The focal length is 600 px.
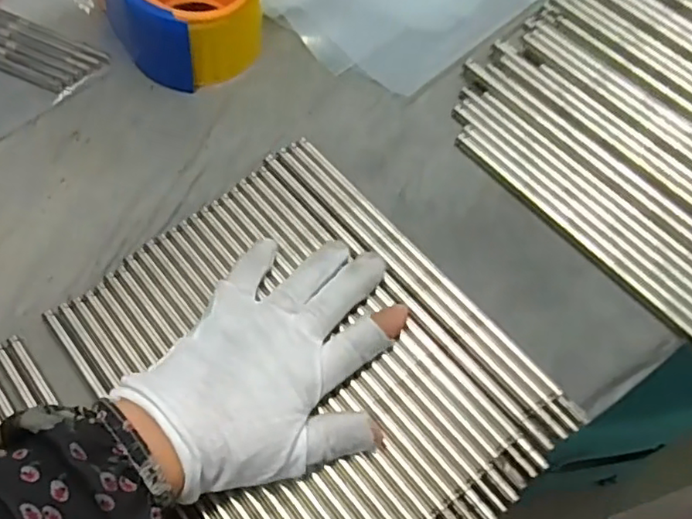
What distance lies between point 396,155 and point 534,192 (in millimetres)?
90

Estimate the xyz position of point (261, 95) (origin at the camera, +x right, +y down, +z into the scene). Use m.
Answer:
(-0.061, -0.114, 0.436)

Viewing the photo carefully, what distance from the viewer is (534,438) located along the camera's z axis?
316mm

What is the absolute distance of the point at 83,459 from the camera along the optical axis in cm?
21.7

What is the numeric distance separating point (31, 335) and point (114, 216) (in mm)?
91

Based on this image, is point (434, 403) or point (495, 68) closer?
point (434, 403)

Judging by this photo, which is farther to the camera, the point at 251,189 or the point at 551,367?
the point at 251,189

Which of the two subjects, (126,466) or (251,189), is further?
(251,189)

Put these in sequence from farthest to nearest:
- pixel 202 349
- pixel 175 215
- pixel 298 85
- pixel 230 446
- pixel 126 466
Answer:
1. pixel 298 85
2. pixel 175 215
3. pixel 202 349
4. pixel 230 446
5. pixel 126 466

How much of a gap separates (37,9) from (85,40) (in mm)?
54

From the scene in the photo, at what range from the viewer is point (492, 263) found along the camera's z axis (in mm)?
380

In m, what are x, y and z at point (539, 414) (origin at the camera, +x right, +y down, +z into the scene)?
(0.099, 0.082, 0.324)

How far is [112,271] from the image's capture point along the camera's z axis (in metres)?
0.347

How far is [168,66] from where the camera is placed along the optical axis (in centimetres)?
42.3

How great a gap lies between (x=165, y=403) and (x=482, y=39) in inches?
13.78

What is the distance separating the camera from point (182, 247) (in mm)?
361

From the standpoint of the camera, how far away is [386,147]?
42.0 centimetres

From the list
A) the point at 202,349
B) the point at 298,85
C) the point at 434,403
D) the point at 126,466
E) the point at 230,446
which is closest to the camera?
the point at 126,466

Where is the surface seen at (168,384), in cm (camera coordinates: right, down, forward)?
(-8.2, 5.8, 26.6)

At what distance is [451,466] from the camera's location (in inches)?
11.94

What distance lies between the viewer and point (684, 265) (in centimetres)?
38.6

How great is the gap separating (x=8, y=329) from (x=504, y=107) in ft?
1.148

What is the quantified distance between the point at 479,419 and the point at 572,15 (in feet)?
1.006
